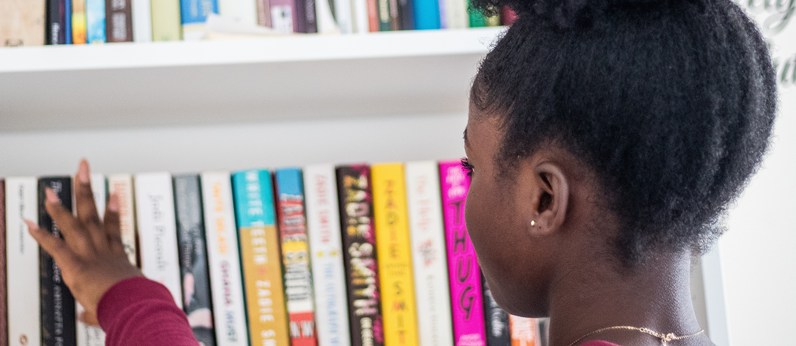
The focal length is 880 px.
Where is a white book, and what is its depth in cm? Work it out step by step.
Location: (157, 230)
Edges: (149, 173), (177, 304)
Span in pixels = sqrt((177 - 149)^2 + (304 - 173)^2) = 134 px
Physical span ≈ 14.0 cm
Distance from the camera = focal length * physical span / span in pixels = 880 * 14.0 / 134 = 91.9 cm
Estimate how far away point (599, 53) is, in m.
0.679
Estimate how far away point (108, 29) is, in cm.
89.0
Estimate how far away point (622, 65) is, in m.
0.673
